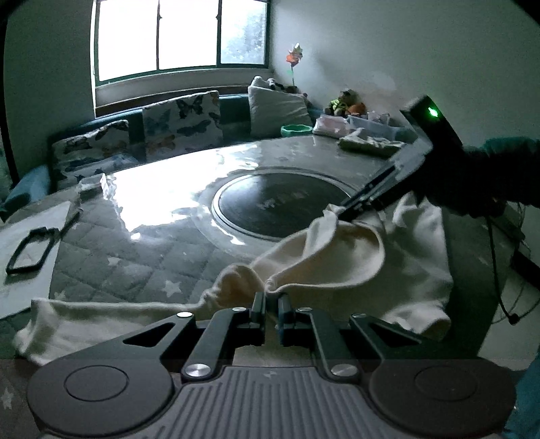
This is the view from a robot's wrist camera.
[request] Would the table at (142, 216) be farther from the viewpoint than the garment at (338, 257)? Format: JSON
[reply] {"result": true}
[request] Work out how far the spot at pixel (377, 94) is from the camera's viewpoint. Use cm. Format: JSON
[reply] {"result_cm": 178.6}
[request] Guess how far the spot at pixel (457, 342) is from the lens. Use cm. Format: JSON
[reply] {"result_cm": 18.8}
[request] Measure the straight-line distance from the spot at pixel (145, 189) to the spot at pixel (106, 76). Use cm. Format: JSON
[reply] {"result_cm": 249.5}
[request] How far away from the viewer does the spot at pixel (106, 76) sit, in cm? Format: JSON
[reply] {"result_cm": 174.4}
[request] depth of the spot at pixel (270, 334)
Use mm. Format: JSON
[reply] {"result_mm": 201}
